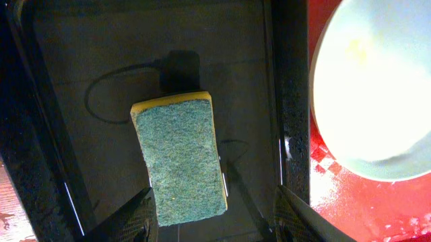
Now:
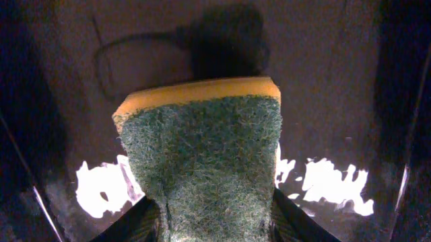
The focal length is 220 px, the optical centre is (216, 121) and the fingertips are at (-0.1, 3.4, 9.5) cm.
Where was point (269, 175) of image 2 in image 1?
[210, 137]
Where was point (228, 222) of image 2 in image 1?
[193, 165]
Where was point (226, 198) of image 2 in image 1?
[191, 151]
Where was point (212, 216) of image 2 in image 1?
[184, 161]
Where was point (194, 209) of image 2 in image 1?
[174, 159]
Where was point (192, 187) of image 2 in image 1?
[172, 147]
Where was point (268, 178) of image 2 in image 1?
[210, 139]
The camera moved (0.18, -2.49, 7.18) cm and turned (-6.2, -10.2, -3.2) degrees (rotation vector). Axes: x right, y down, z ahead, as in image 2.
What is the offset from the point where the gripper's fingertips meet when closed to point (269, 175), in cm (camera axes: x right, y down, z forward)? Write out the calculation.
Match in image 1: (210, 137)
Lens distortion: small
Without the rotation = (210, 137) rotated by (6.2, 10.2, 3.2) degrees = (249, 114)
Parallax in y = 114 - 175 = -61 px
Pixels from centre = 114 - 121 = -7 px
Depth = (focal length * move down - pixels from centre * move ahead) / parallax = (220 * (-2.49) - (-7) * 7.18) / (-61) = (-547.8 - (-50.26)) / (-61) = -497.54 / (-61) = 8.2 cm
Right of the camera = (x - centre x) * depth / focal length = (269 - 216) * 8.2 / 220 = 2.0 cm
Down from the camera = (y - centre y) * depth / focal length = (175 - 121) * 8.2 / 220 = 2.0 cm
From the fingertips = (right, down, depth) - fingertips = (2.0, 2.0, 8.2) - (-0.1, 3.4, 9.5) = (2.1, -1.4, -1.3) cm
If I closed now, would that point be between the fingertips? no
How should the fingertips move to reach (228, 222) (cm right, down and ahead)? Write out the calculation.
Match in image 1: (193, 165)
Lens distortion: small
Without the rotation = (193, 165) rotated by (6.2, 10.2, 3.2) degrees = (231, 140)
Parallax in y = 140 - 222 = -82 px
Pixels from centre = 140 - 121 = 19 px
Depth = (focal length * move down - pixels from centre * move ahead) / parallax = (220 * (-2.49) - 19 * 7.18) / (-82) = (-547.8 - 136.42) / (-82) = -684.22 / (-82) = 8.3 cm
Right of the camera = (x - centre x) * depth / focal length = (228 - 216) * 8.3 / 220 = 0.5 cm
Down from the camera = (y - centre y) * depth / focal length = (222 - 121) * 8.3 / 220 = 3.8 cm
From the fingertips = (right, down, depth) - fingertips = (0.5, 3.8, 8.3) - (-0.1, 3.4, 9.5) = (0.6, 0.4, -1.2) cm
If I closed now, would that point be between the fingertips? yes
